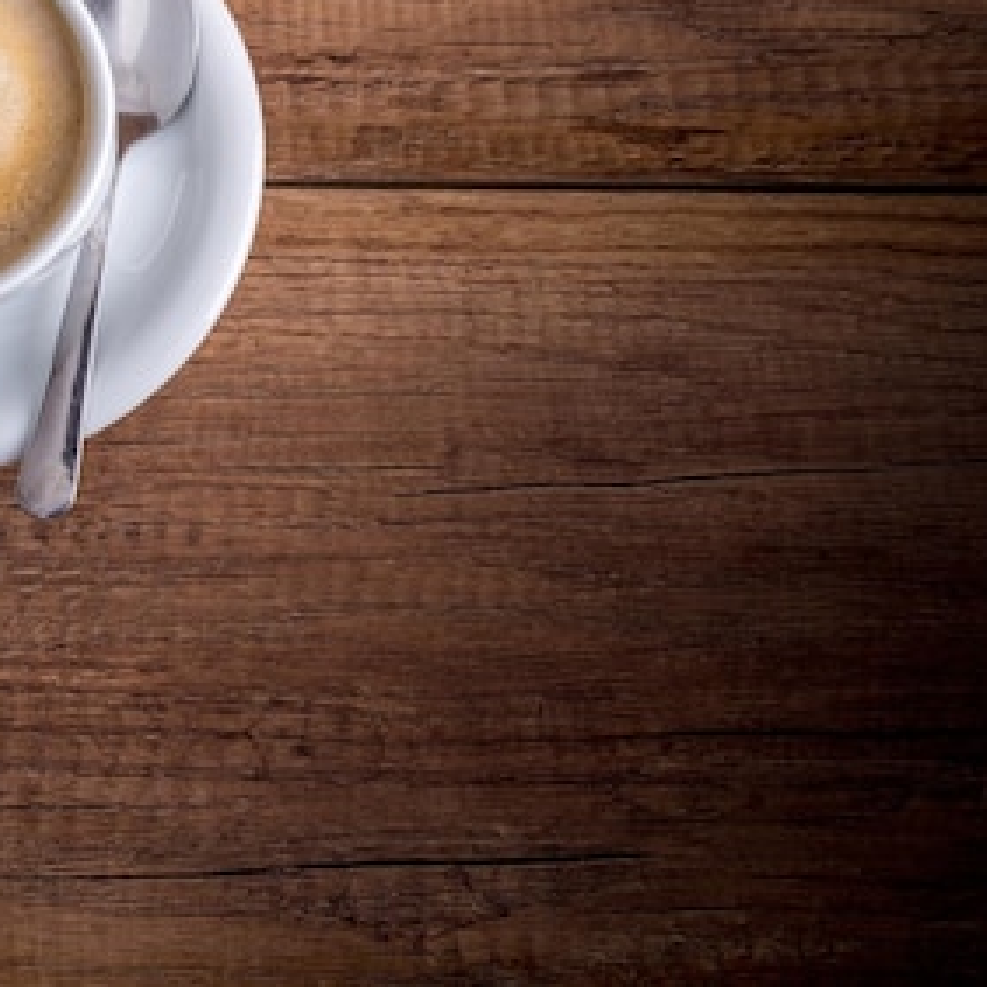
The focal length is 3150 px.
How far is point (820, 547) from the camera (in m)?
0.807
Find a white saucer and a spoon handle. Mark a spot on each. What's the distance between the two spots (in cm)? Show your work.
White saucer: pixel (1, 341), depth ≈ 75.7 cm
Spoon handle: pixel (68, 386), depth ≈ 74.3 cm
Difference in the image plane ≈ 2.0 cm
Depth difference = 75.7 - 74.3 = 1.4 cm
Straight-line distance = sqrt(difference in the image plane^2 + depth difference^2) = sqrt(2.0^2 + 1.4^2) = 2.4 cm
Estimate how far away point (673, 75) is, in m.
0.817
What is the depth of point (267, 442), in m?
0.803
